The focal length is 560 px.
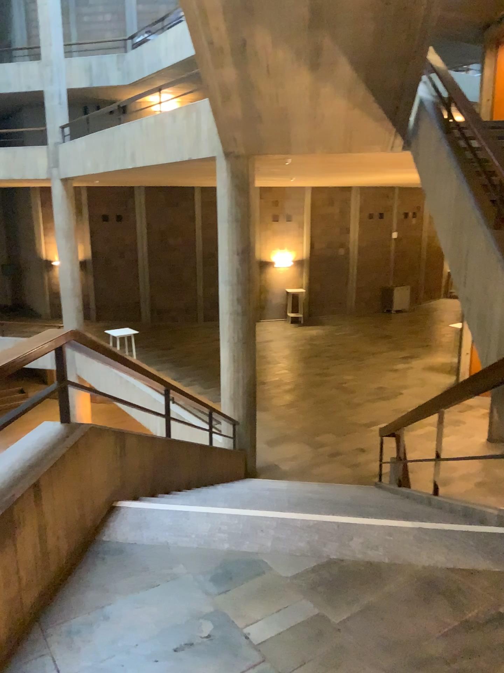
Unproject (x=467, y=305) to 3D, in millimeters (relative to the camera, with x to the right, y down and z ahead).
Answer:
(1696, -189, 4367)

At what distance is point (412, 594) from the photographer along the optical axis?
2193 millimetres

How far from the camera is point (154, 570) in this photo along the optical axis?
7.63ft

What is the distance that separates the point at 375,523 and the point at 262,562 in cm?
63

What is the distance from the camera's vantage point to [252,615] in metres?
2.07

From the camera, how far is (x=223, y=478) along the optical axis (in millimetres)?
4754

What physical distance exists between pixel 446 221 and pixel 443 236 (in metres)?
0.12

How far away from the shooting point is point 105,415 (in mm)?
3188

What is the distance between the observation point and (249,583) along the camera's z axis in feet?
7.38

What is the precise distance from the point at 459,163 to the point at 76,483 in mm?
3730

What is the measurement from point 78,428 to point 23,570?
70 cm

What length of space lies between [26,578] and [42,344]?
36.1 inches

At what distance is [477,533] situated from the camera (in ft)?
8.52

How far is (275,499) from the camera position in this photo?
3.70 metres

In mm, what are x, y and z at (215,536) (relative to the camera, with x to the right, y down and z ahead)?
(-164, 953, 2566)

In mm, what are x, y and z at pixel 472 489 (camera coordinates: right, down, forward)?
(1323, 953, 3326)

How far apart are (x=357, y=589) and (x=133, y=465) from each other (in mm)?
1472

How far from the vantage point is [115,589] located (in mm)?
2211
